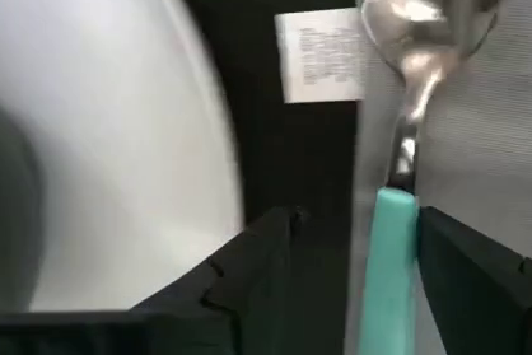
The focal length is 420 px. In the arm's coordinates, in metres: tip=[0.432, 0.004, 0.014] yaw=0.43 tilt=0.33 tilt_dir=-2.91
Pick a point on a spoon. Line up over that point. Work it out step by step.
Spoon: pixel (390, 262)
Where the gripper would land: (362, 232)
Gap right in the picture ≈ 0.008 m
Gap up in the picture ≈ -0.007 m
Picture right, in the arm's axes = (cos(yaw), sin(yaw)) = (cos(0.43), sin(0.43)) = (0.909, 0.417)
Picture up, in the arm's axes = (-sin(yaw), cos(yaw)) = (-0.417, 0.909)
Move = gap right × picture right + gap up × picture up = 0.008 × (0.909, 0.417) + (-0.007) × (-0.417, 0.909) = (0.010, -0.003) m
New position = tip + move = (0.432, 0.004) + (0.010, -0.003) = (0.442, 0.001) m
Length of the move = √(0.010² + (-0.003)²) = 0.010 m
Lined up to begin with (within 0.02 m)? 0.010 < 0.02, so yes
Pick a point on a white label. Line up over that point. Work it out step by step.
White label: pixel (320, 56)
Where the gripper would land: (362, 232)
Gap right in the picture ≈ -0.015 m
Gap up in the picture ≈ 0.043 m
Picture right, in the arm's axes = (cos(yaw), sin(yaw)) = (cos(0.43), sin(0.43)) = (0.909, 0.417)
Picture up, in the arm's axes = (-sin(yaw), cos(yaw)) = (-0.417, 0.909)
Move = gap right × picture right + gap up × picture up = -0.015 × (0.909, 0.417) + 0.043 × (-0.417, 0.909) = (-0.032, 0.033) m
New position = tip + move = (0.432, 0.004) + (-0.032, 0.033) = (0.400, 0.037) m
Length of the move = √((-0.032)² + 0.033²) = 0.046 m
Lined up to begin with (within 0.02 m)? 0.046 ≥ 0.02, so no
